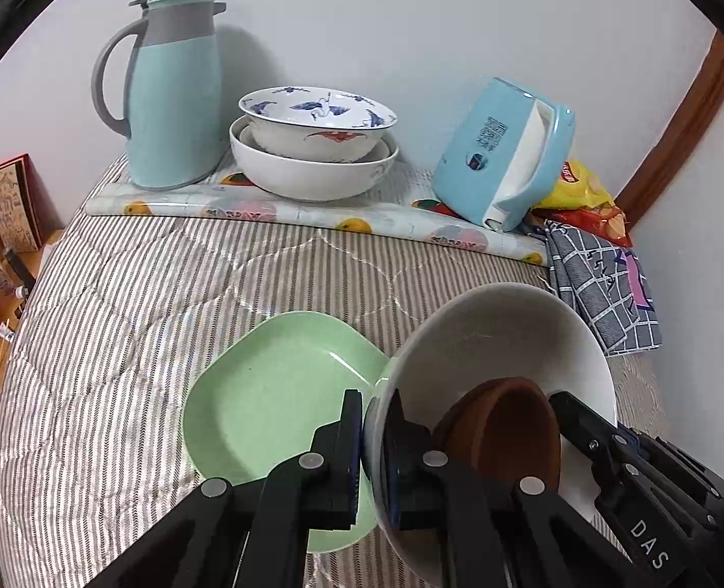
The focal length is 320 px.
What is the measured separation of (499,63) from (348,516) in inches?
20.63

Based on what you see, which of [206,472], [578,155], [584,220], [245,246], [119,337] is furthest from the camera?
[578,155]

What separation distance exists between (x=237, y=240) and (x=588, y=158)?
627 millimetres

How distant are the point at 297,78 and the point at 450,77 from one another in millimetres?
214

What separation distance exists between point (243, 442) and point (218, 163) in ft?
1.121

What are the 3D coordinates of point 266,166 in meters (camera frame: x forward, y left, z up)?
(0.269, 0.089, 0.121)

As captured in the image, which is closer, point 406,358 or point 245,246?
point 406,358

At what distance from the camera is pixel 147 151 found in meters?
0.268

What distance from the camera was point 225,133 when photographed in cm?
37.1

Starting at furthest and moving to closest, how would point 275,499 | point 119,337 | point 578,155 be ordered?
point 578,155, point 119,337, point 275,499

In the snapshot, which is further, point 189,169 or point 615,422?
point 189,169

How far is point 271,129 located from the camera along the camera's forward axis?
26.1cm

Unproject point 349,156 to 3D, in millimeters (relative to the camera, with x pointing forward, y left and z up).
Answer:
(301, 14, 141)

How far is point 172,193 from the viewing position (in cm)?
29.0

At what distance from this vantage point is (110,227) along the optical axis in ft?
0.865

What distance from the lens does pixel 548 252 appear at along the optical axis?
0.373 meters

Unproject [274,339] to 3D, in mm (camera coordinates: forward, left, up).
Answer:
(214, 62, -31)

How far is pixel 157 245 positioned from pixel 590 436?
1.202ft

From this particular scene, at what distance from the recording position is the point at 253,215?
0.987 ft

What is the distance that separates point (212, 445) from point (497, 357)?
17.1 centimetres

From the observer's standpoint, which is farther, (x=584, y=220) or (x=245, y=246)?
(x=584, y=220)

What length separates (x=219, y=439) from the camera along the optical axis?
0.172 m

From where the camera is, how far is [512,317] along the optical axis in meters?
0.124
